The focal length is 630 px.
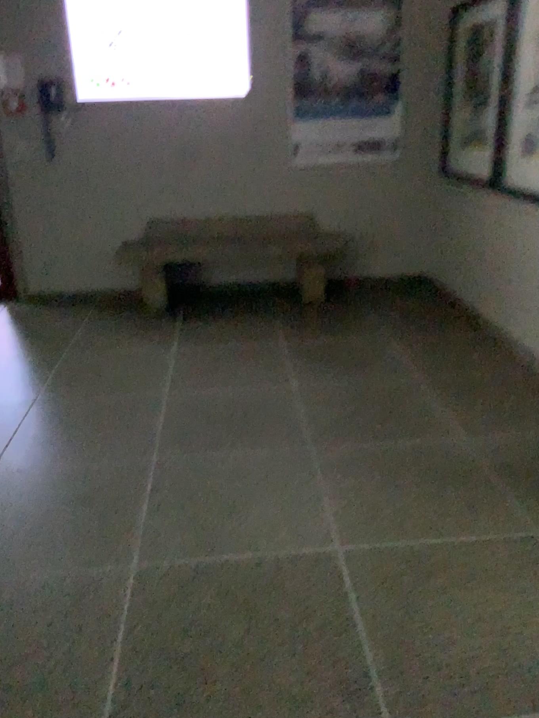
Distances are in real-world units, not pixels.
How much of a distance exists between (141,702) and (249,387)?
184cm

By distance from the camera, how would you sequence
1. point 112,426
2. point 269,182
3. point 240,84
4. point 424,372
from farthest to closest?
point 269,182
point 240,84
point 424,372
point 112,426

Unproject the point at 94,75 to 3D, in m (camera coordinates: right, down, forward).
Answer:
(-1.25, -2.03, 4.50)

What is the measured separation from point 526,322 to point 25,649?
9.85ft

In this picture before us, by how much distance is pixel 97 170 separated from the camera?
4771 millimetres

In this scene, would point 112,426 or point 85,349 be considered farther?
point 85,349

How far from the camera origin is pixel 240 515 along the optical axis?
90.0 inches

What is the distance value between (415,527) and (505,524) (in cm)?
31

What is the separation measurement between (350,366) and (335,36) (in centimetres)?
260

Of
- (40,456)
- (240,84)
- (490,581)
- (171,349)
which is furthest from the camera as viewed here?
(240,84)

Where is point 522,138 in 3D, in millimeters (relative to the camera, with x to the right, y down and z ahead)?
(1434, -1252, 3555)

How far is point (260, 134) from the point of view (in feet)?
15.6

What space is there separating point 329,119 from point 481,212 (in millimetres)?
1388

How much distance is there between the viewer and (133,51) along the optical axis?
444cm

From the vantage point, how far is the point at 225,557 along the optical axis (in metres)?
2.08

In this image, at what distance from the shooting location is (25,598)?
1945mm

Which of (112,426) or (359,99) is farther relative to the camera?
(359,99)

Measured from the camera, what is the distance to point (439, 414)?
9.61 ft

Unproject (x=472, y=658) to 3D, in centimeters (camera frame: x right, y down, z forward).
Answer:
(53, 79, 167)

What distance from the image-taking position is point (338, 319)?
424cm

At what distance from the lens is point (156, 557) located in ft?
6.85

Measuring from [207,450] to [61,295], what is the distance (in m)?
2.74

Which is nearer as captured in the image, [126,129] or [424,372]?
[424,372]
